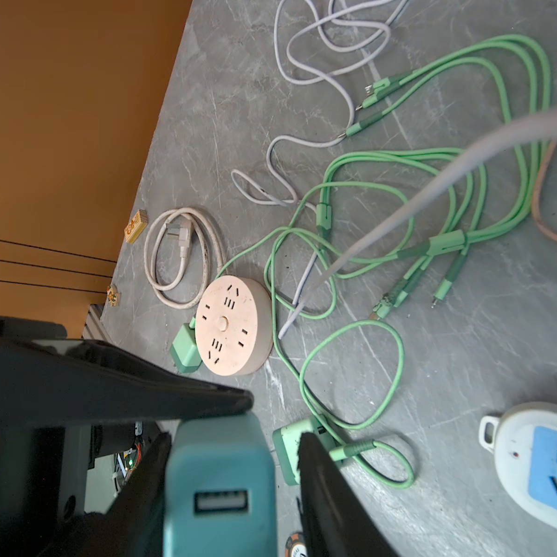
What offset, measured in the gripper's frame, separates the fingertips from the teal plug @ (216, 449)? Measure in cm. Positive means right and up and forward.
-1, +2, -1
